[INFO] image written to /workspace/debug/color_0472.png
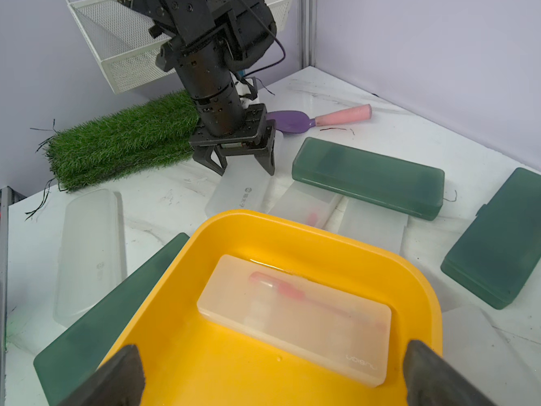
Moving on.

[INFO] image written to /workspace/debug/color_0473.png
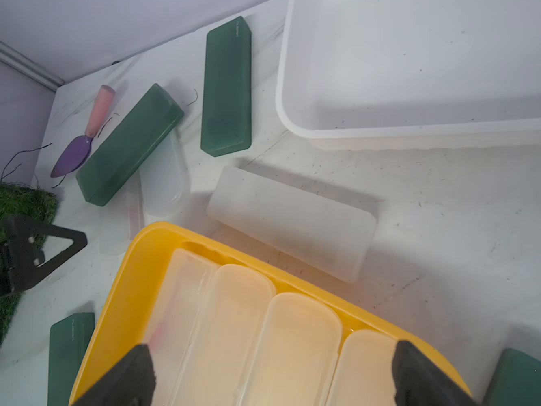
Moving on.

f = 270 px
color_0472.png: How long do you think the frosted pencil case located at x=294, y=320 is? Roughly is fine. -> approx. 0.19 metres
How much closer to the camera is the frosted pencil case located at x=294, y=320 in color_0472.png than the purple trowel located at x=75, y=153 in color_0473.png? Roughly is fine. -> 0.28 metres
